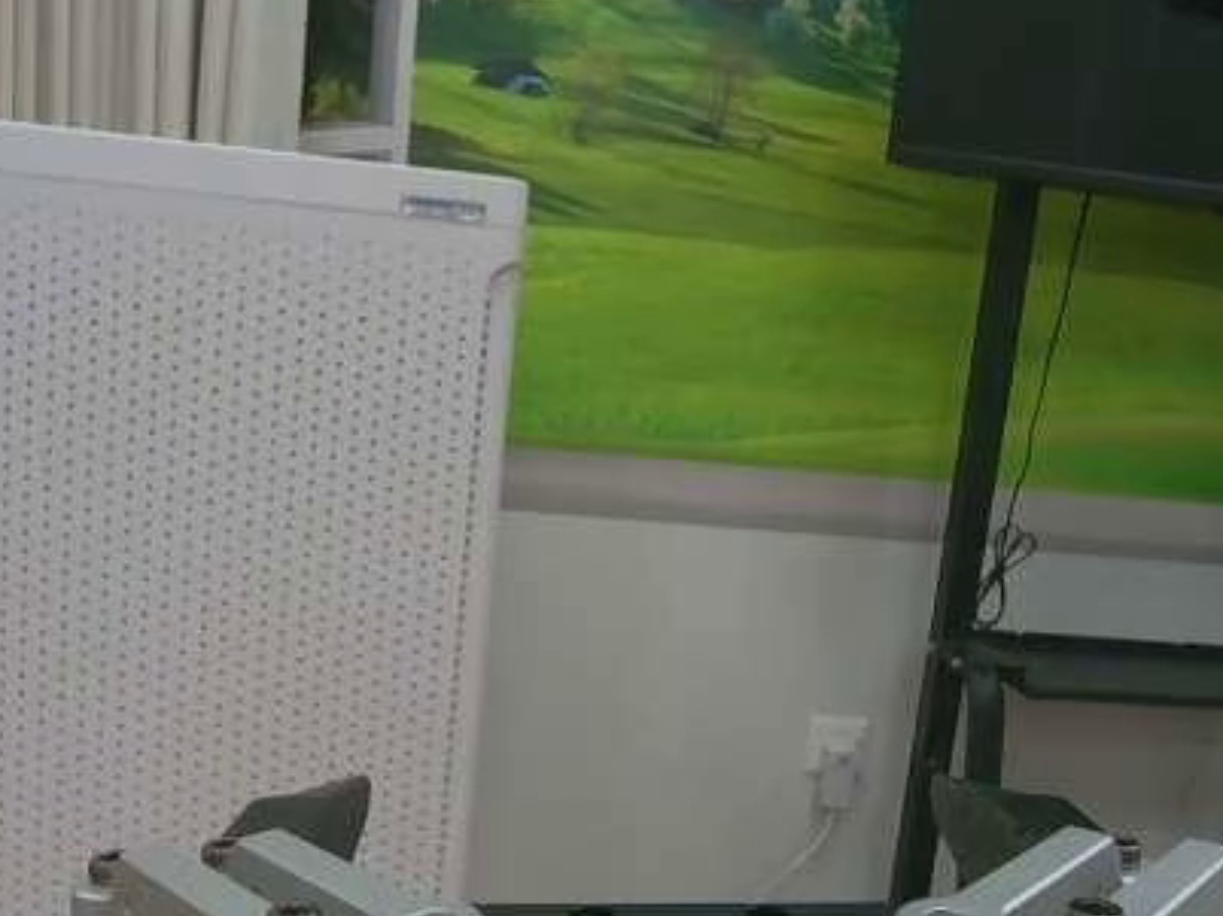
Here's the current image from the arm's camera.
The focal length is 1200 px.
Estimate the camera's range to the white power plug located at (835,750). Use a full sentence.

The distance from the camera to the white power plug located at (835,750) is 168.5cm.

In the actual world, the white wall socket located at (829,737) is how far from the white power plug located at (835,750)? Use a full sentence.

The distance of the white wall socket located at (829,737) from the white power plug located at (835,750) is about 1.9cm.

